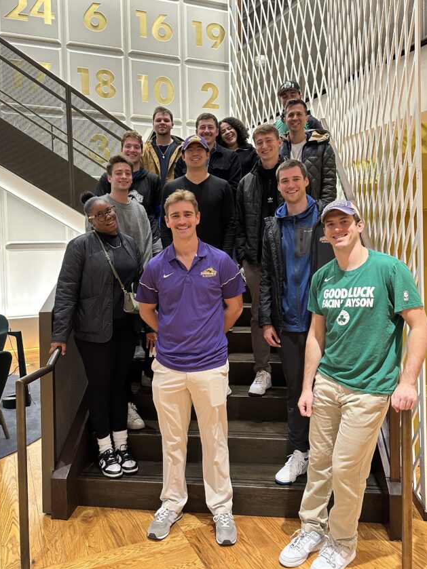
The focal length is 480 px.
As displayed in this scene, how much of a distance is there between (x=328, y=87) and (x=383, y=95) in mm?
1302

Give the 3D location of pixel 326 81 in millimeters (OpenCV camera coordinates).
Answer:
(1102, -1976, 4619)

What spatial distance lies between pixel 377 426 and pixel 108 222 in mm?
1410

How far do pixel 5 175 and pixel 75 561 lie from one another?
350 centimetres

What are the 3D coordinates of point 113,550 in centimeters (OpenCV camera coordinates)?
(-41, 109, 201)

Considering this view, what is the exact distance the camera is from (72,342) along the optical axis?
99.7 inches

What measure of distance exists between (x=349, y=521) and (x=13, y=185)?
3945mm

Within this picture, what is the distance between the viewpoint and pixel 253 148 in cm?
327

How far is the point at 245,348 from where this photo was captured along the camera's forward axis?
3078mm

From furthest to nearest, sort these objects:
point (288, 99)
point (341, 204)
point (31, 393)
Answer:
point (31, 393), point (288, 99), point (341, 204)

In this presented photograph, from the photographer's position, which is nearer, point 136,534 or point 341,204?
point 341,204

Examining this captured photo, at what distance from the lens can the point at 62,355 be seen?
218cm

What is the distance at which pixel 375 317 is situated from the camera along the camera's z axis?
1.72 metres

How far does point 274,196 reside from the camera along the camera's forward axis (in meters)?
2.54

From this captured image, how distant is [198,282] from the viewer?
6.43ft

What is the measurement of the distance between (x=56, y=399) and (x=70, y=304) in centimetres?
49

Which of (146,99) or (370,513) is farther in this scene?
(146,99)

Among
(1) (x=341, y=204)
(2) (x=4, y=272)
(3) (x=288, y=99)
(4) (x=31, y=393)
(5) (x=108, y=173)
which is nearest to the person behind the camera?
(1) (x=341, y=204)

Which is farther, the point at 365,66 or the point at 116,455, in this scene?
the point at 365,66

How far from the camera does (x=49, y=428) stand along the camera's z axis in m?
2.27

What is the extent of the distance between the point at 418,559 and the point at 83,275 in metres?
1.82

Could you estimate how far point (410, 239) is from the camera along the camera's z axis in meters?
2.43

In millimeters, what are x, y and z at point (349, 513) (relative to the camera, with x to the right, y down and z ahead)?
(496, 839, 1824)
